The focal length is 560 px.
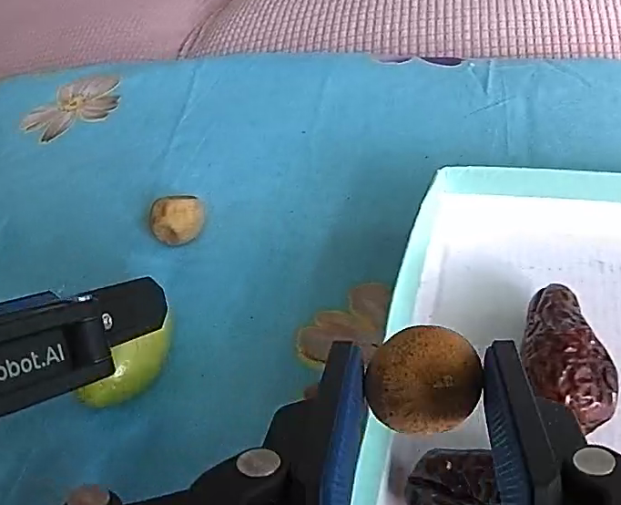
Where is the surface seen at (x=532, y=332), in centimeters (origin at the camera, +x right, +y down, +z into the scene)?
(6.8, 2.6, 16.2)

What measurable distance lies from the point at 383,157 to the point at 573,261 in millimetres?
110

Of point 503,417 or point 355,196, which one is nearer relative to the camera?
point 503,417

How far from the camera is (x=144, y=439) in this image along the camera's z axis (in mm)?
197

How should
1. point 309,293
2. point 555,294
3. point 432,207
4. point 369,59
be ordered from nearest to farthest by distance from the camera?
point 555,294
point 432,207
point 309,293
point 369,59

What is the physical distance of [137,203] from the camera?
28.8 cm

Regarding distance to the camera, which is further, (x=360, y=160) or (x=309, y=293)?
(x=360, y=160)

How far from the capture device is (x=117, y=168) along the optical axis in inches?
12.36

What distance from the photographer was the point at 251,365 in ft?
0.692

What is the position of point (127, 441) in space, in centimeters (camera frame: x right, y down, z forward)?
(-7.2, 7.1, 19.7)

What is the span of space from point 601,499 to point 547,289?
0.120m

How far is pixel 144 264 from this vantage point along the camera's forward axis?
0.848 ft

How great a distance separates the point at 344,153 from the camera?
0.281 m

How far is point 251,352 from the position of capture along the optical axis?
8.46 inches

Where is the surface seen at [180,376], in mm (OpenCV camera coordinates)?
(-52, 49, 213)

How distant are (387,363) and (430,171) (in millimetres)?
157

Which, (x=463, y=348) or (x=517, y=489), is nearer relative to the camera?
(x=517, y=489)

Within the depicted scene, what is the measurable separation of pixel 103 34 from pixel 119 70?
0.144 meters

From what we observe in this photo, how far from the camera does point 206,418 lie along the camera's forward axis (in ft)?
0.650

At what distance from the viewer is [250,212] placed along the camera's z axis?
267 millimetres

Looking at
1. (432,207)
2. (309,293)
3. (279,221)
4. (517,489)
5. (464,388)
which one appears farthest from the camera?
(279,221)

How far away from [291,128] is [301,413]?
0.738 feet
